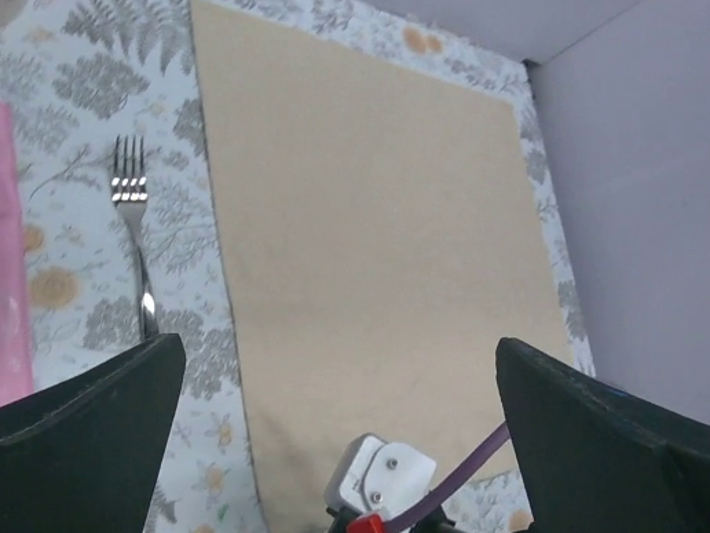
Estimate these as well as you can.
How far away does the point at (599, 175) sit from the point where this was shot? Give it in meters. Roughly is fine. 0.82 m.
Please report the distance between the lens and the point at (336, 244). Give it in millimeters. 541 mm.
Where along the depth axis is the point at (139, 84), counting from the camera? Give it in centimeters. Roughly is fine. 46 cm.
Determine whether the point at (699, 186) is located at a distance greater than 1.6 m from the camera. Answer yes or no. No.
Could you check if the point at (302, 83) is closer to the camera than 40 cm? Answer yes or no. No.
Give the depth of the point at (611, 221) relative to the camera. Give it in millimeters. 804 mm.
